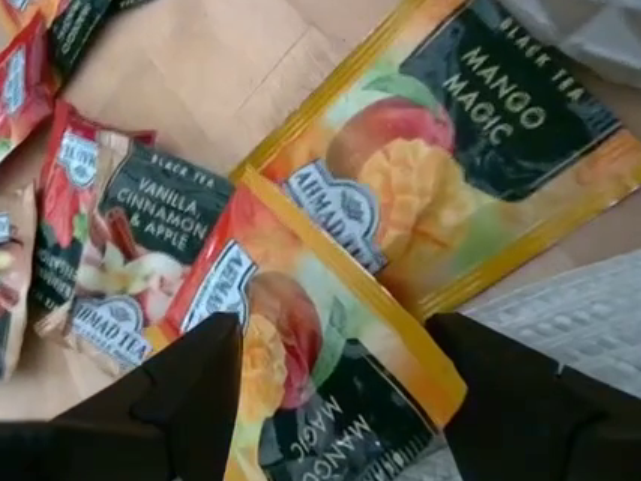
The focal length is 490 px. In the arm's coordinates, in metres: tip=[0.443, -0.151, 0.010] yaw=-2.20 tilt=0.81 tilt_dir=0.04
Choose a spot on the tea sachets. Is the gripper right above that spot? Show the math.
Tea sachets: pixel (254, 268)
Spot straight below the gripper: (334, 322)
Offset right in the image ≈ -0.019 m
Offset up in the image ≈ 0.013 m
Image right, in the arm's axes = (cos(yaw), sin(yaw)) = (cos(-2.20), sin(-2.20)) = (-0.589, -0.808)
Image up, in the arm's axes = (-sin(yaw), cos(yaw)) = (0.808, -0.589)
Move = offset right · image right + offset up · image up = -0.019 · (-0.589, -0.808) + 0.013 · (0.808, -0.589) = (0.022, 0.008) m
Goal = tip + move = (0.443, -0.151) + (0.022, 0.008) = (0.465, -0.143) m
Length of the move = √(0.022² + 0.008²) = 0.023 m
Lined up (within 0.02 m)? 0.023 ≥ 0.02, so no
